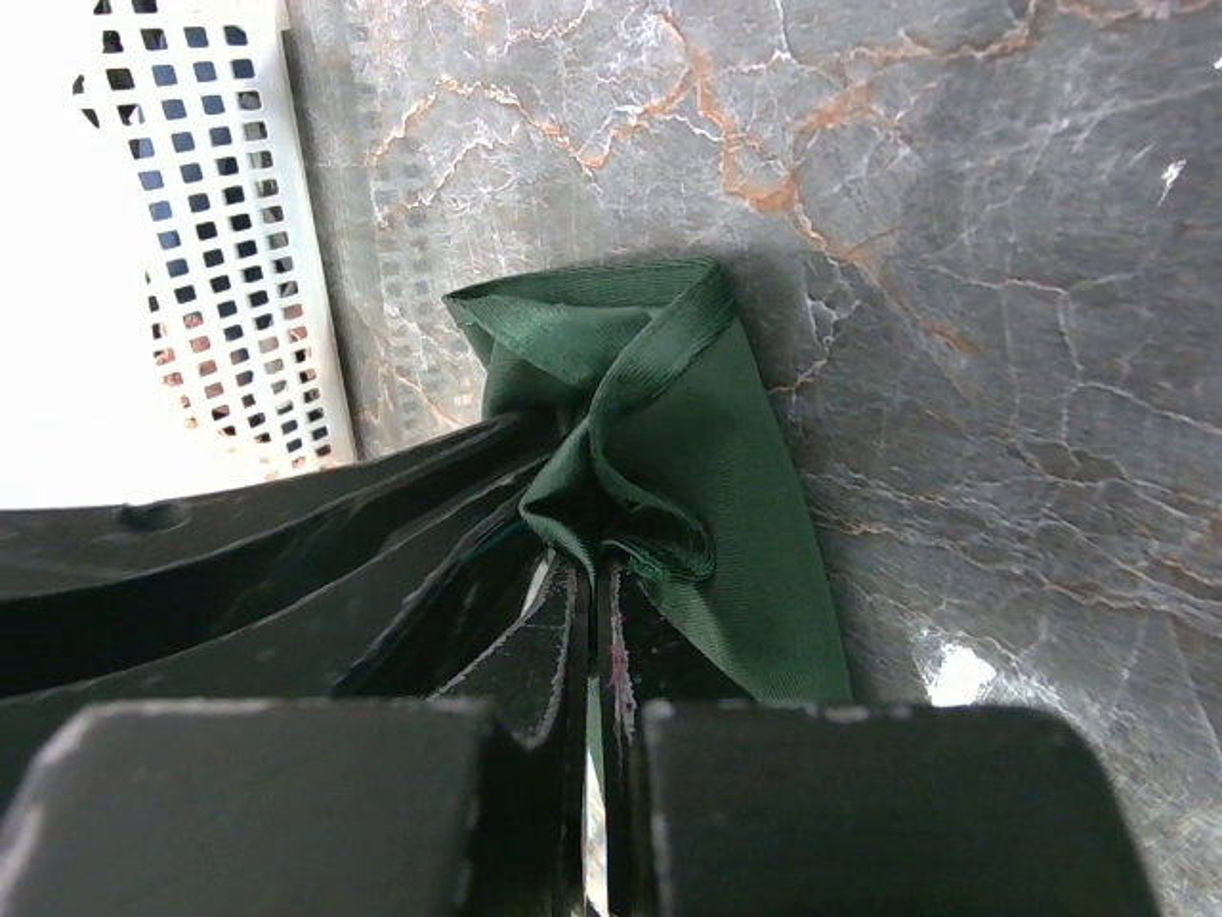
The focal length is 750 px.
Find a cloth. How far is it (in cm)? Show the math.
Location: (669, 472)
Endpoints: (540, 534), (786, 449)
Size in pixels = √((786 - 540)² + (534 - 449)²) = 260 px
True size ≈ 4.6 cm
Distance from the camera = focal length · true size / size in pixels = 750 · 4.6 / 260 = 13.3 cm
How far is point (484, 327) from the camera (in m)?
0.155
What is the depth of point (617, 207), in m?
0.148
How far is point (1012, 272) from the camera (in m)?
0.089
